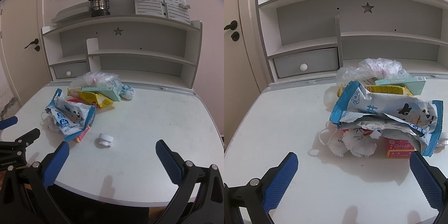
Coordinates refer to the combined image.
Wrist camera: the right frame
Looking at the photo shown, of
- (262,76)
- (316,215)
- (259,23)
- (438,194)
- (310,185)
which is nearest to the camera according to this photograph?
(438,194)

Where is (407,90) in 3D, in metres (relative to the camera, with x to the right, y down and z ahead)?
(0.144, -0.043, 0.252)

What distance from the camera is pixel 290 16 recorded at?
44.3cm

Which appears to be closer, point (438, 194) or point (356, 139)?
point (438, 194)

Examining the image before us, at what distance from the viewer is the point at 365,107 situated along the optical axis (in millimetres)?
185

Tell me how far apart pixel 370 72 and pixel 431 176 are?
246mm

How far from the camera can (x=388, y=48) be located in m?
0.52

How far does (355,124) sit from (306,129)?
122 millimetres

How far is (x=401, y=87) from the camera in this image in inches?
9.31

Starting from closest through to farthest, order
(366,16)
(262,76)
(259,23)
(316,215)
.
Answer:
(316,215) → (259,23) → (366,16) → (262,76)

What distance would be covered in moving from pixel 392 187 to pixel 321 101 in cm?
24.5

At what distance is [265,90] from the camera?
43.2 cm

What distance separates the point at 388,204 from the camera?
138 millimetres

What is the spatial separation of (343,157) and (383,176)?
0.07m

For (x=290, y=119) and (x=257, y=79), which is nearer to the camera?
(x=290, y=119)

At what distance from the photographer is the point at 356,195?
157 mm

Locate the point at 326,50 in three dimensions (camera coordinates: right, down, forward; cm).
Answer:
(-3.6, -19.8, 41.6)

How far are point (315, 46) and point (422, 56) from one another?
488 mm

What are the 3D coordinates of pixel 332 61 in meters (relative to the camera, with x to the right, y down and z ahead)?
(-0.015, -0.169, 0.444)

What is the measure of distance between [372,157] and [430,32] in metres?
0.62

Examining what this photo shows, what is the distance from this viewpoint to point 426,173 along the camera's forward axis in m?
0.07

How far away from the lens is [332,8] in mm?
429
